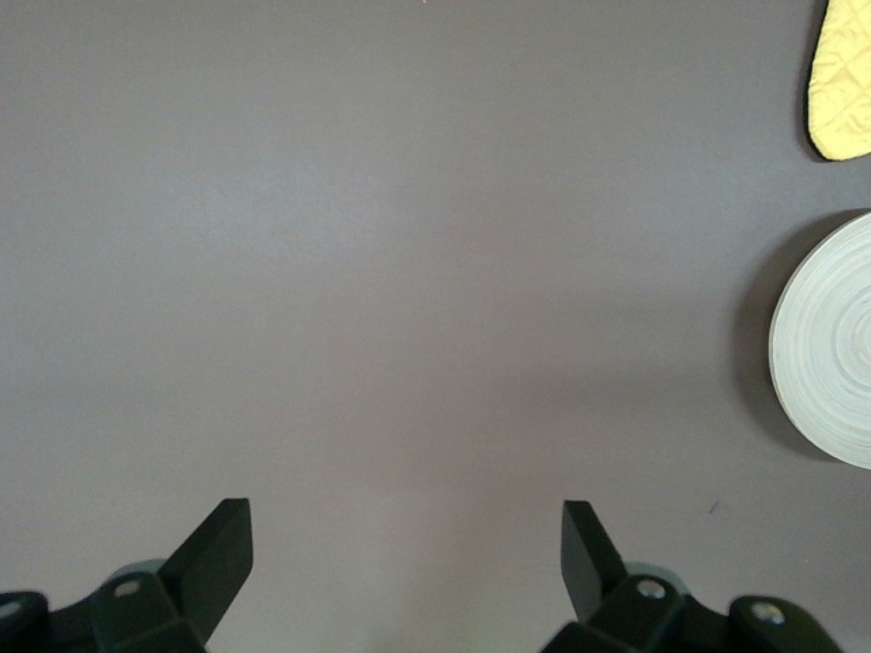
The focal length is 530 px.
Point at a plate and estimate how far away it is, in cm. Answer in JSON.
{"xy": [821, 325], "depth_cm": 59.2}
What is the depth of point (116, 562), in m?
0.680
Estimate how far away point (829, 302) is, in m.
0.587
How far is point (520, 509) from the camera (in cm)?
65.5
